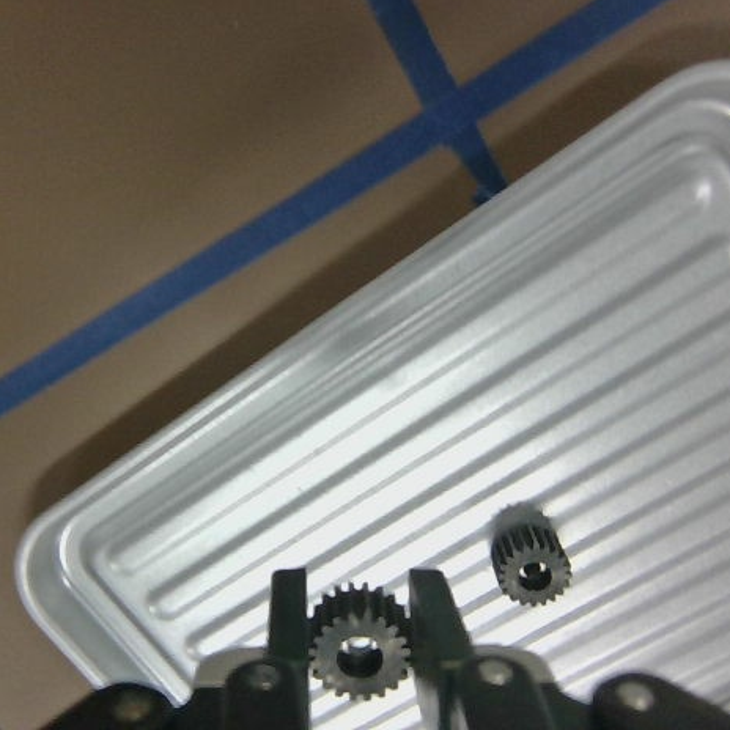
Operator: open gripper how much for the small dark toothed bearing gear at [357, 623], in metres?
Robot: My estimate is 0.017 metres.
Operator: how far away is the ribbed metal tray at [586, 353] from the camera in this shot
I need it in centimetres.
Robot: Maybe 20.6 centimetres.
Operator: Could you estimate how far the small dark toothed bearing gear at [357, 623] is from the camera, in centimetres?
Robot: About 13.5 centimetres from the camera.
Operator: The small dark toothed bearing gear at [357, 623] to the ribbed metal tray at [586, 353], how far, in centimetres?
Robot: I get 11.1 centimetres.
